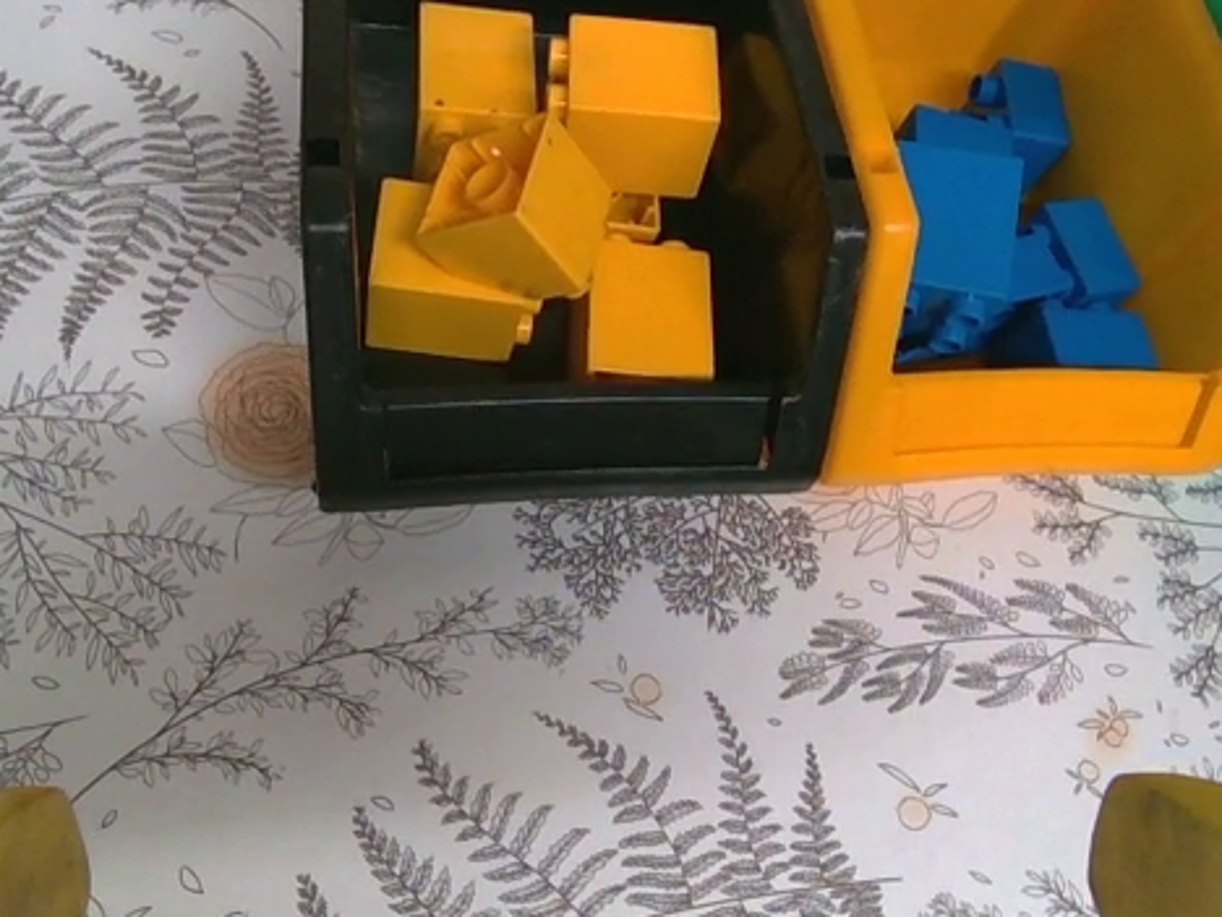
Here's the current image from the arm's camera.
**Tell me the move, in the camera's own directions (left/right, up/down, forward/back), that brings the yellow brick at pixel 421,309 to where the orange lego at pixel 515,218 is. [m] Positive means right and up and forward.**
0.025, 0.016, -0.029

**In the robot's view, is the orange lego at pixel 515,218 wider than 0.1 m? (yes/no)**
No.

